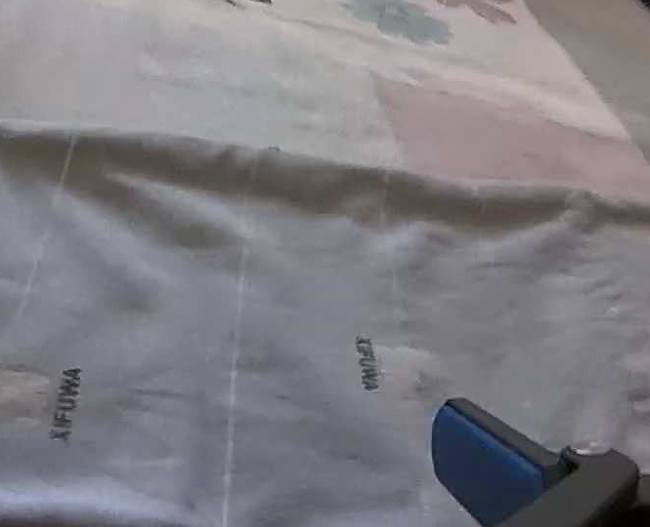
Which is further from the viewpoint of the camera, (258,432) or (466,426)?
(258,432)

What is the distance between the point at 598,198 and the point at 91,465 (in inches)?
9.23

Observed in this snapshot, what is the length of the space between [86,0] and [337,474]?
8.84 inches

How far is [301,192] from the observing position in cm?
23.0

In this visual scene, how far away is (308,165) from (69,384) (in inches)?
4.43

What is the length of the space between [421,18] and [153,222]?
10.58 inches

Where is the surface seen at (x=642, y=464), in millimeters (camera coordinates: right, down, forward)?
(99, 61, 204)

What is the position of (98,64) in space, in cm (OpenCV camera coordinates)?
(-8.2, -7.4, 25.3)

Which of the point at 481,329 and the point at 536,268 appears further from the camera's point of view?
the point at 536,268

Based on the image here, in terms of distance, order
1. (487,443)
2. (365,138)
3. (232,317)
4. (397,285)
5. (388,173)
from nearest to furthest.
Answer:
(487,443) < (232,317) < (397,285) < (388,173) < (365,138)

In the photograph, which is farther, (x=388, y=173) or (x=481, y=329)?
(x=388, y=173)

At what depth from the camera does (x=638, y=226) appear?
0.986ft

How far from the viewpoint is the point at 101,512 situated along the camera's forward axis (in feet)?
0.449

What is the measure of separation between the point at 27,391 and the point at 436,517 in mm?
99

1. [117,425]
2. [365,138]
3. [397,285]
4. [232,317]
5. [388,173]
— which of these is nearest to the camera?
[117,425]

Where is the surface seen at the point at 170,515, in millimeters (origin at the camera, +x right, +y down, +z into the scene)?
(-30, 53, 142)

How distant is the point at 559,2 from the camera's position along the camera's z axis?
54.6cm

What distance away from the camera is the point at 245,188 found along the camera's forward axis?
22.1 centimetres

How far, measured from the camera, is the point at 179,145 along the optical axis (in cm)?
21.7

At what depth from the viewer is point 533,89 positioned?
1.274 feet

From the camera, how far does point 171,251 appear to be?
0.194 m

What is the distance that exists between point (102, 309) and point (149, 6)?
0.179m

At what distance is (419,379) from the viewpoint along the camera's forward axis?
7.72 inches
